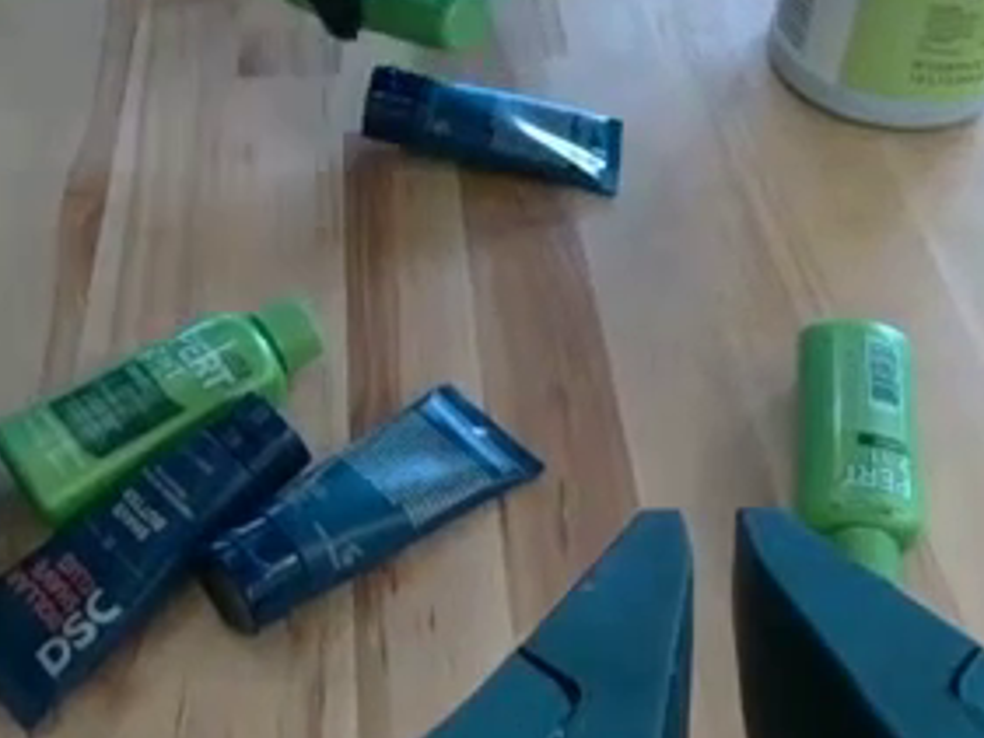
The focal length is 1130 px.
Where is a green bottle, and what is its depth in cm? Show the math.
Pixel: (78, 442)
Edge pixels: (15, 480), (316, 329)
Size in pixels = √((316 − 15)² + (480 − 329)²) = 337 px
True size ≈ 9.7 cm
Distance = focal length × true size / size in pixels = 1130 × 9.7 / 337 = 32.5 cm
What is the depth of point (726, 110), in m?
0.49
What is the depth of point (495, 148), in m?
0.44
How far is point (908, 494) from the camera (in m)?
0.34
